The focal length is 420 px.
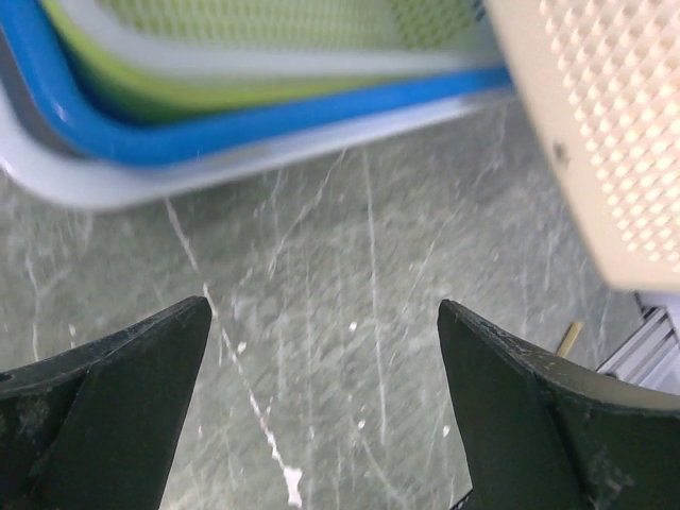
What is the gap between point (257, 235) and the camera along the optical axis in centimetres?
38.5

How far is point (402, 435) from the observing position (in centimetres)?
42.3

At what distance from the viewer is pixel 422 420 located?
0.437 meters

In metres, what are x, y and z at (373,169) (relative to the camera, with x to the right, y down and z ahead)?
(0.038, -0.097, 0.456)

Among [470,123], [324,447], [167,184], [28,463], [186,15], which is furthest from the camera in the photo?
[470,123]

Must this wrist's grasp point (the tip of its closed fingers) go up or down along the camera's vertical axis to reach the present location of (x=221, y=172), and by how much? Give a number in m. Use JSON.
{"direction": "up", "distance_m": 0.066}

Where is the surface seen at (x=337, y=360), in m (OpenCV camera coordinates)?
(-0.001, 0.099, 0.402)

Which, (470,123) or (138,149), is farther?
(470,123)

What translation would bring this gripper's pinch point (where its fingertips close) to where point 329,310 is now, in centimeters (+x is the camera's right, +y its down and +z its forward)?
(-1.0, 3.3, 25.7)

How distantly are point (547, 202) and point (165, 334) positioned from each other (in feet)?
1.953

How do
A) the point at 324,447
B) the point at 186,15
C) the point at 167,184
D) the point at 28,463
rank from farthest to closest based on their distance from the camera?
the point at 324,447
the point at 186,15
the point at 167,184
the point at 28,463

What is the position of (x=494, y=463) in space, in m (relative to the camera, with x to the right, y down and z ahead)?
(0.037, 0.050, 0.099)

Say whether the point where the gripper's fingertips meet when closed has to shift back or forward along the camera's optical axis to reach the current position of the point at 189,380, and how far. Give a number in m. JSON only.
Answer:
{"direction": "back", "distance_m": 0.019}

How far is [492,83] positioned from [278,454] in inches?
13.88

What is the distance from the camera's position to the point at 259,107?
0.220m

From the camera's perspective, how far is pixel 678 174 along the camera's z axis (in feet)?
0.818

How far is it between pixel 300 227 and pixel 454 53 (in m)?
0.201

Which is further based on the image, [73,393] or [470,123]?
[470,123]

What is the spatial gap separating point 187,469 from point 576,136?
1.232 ft

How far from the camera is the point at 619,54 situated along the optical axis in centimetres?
23.0

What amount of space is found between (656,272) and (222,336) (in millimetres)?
338

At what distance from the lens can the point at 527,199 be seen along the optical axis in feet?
1.858

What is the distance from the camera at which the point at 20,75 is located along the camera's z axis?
18.3 cm

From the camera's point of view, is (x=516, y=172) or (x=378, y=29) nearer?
(x=378, y=29)

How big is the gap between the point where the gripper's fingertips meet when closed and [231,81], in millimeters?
124

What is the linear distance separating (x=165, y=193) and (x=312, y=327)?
0.217 metres

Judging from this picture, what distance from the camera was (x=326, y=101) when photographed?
0.238 meters
